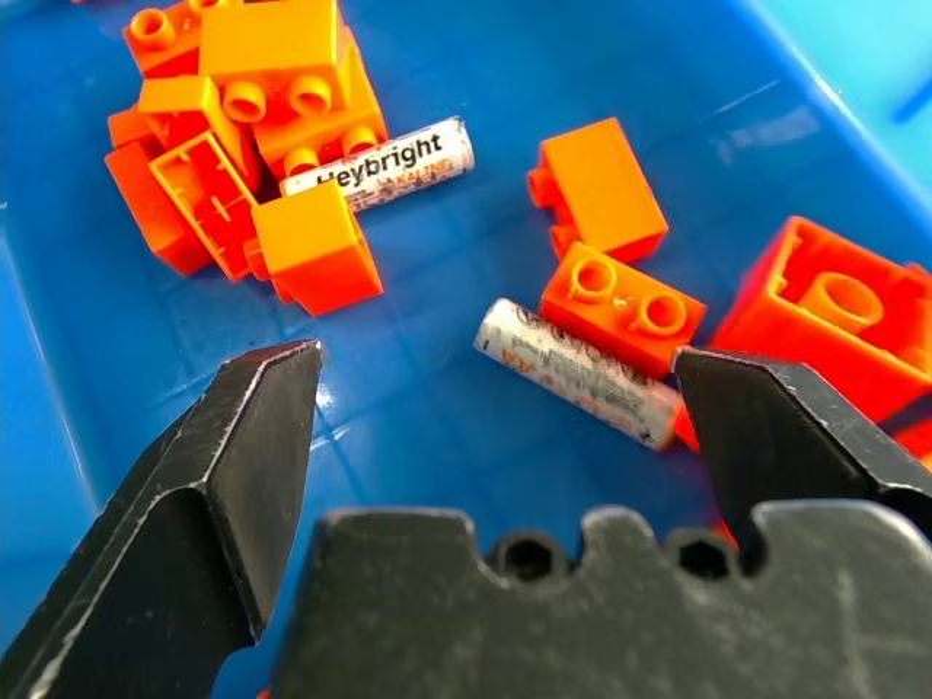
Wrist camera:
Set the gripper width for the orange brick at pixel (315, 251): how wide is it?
2.0 cm.
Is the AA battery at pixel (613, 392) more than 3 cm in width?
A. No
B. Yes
A
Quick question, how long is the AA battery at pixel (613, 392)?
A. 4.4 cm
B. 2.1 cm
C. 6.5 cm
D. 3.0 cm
A
